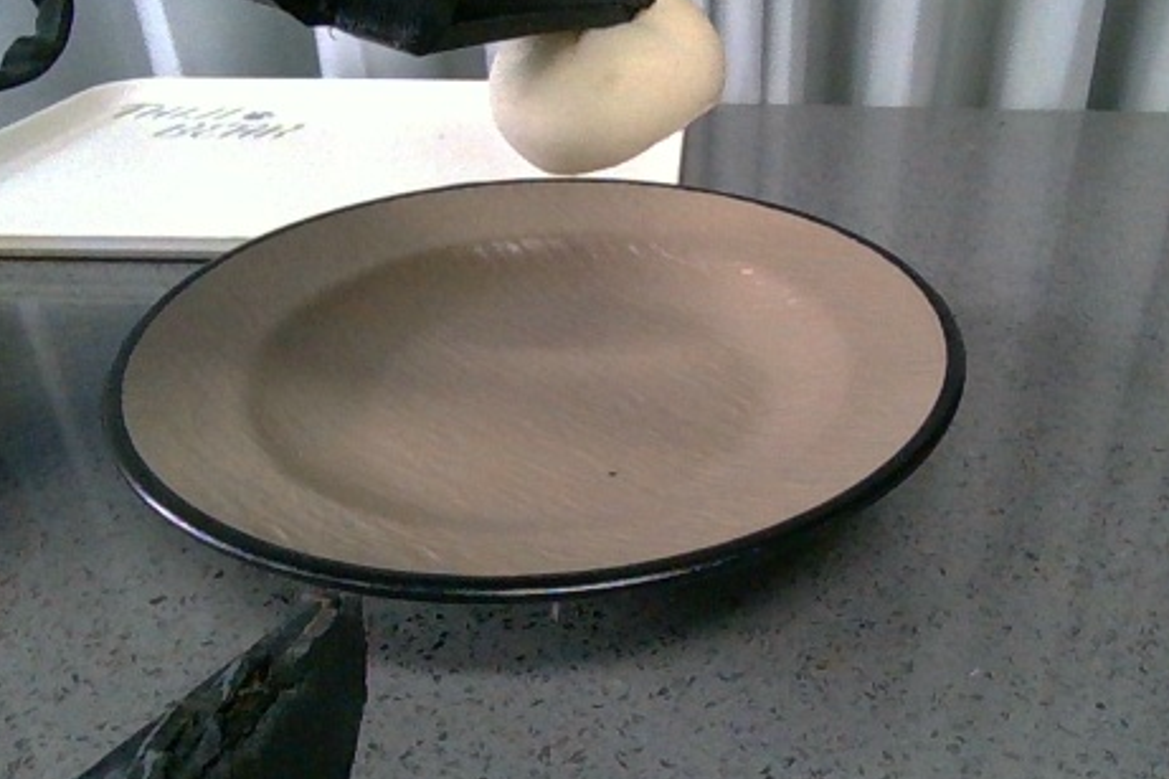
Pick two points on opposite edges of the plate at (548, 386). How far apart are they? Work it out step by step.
Actual size: about 20.9 cm
Opposite edges: (110, 389), (959, 389)
Size in the image = 959 - 110 = 849 px
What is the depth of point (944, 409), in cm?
24.2
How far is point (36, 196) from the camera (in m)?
0.515
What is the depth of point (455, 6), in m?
0.223
